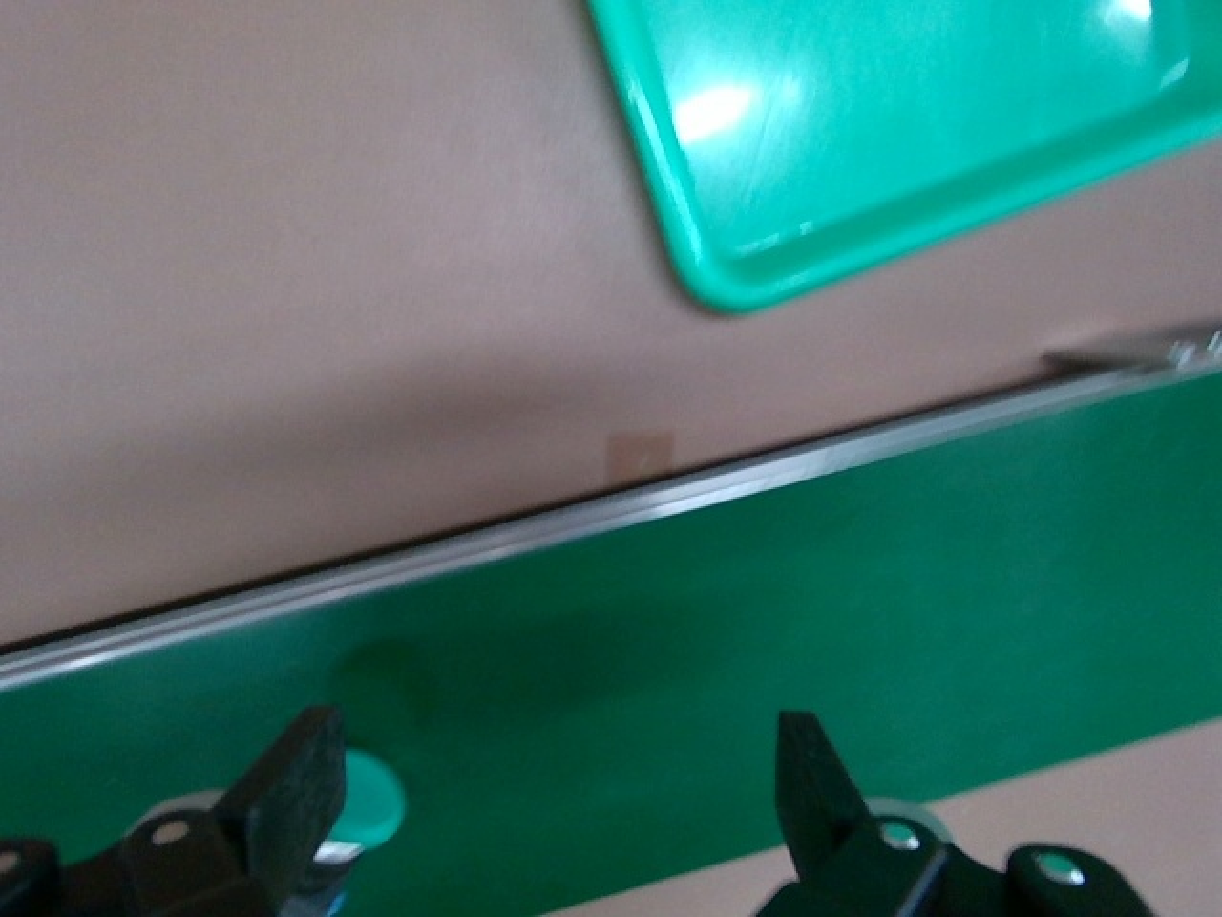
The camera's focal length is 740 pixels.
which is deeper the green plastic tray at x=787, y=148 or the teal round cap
The green plastic tray
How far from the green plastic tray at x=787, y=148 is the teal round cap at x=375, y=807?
11.4 inches
